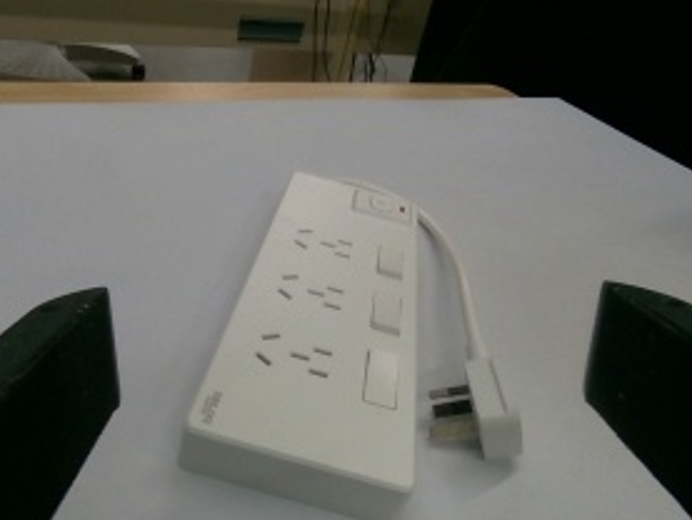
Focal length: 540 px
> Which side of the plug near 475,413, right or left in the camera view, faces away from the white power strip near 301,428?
right
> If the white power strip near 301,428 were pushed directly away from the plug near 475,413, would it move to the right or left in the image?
left
